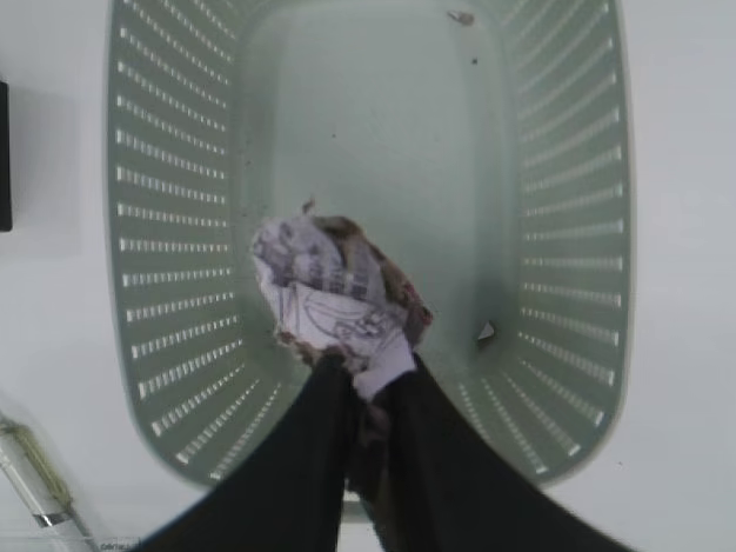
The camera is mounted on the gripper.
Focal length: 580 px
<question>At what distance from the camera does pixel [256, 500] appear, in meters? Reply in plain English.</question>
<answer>0.071 m from the camera.</answer>
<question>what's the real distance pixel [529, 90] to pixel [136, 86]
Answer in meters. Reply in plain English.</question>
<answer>0.152 m</answer>
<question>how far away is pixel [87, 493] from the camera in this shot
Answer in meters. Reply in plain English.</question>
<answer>Looks like 0.268 m.</answer>
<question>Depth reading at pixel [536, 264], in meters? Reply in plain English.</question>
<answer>Its depth is about 0.240 m.</answer>
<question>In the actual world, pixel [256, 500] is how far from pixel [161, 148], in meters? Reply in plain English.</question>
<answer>My estimate is 0.167 m.</answer>
